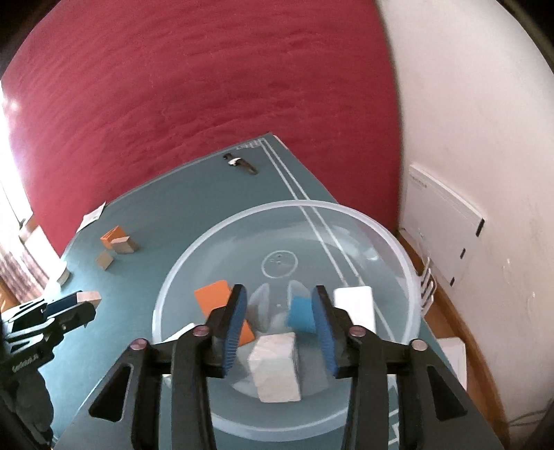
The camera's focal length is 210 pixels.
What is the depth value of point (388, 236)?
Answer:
About 17.0 centimetres.
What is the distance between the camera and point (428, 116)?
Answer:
Around 49.8 centimetres.
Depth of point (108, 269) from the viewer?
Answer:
Roughly 29.6 centimetres.
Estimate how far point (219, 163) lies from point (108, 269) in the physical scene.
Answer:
Straight line: 35.6 centimetres.
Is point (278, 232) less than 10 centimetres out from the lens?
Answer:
no
